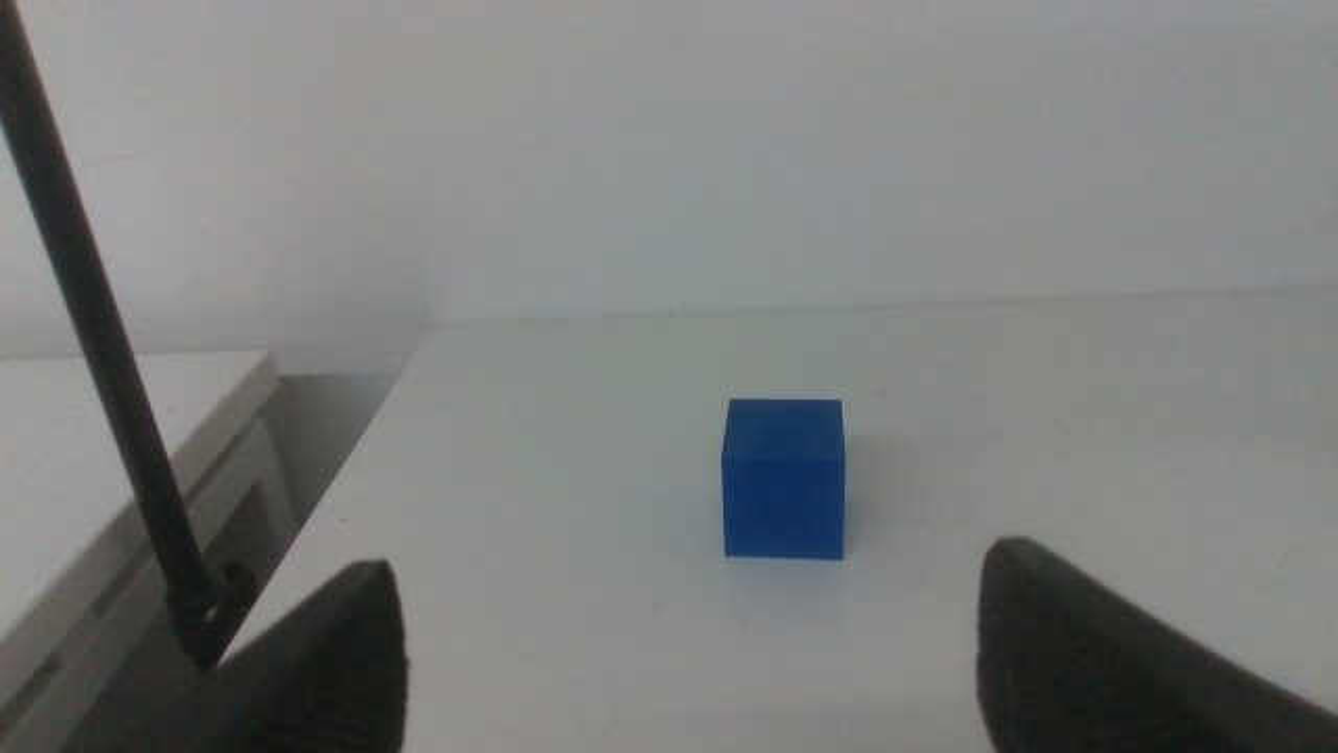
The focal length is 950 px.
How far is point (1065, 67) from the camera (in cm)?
57.0
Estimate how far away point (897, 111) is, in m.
0.586
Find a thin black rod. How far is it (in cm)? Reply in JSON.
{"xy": [26, 111], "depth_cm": 37.3}
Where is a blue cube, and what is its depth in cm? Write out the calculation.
Position in the image: (782, 457)
Edge pixels: (782, 400), (782, 557)
Size in pixels = 557 - 400 = 157 px
Physical size ≈ 6.9 cm
Distance = focal length · physical size / size in pixels = 950 · 6.9 / 157 = 41.8 cm
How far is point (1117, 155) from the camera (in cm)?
59.2
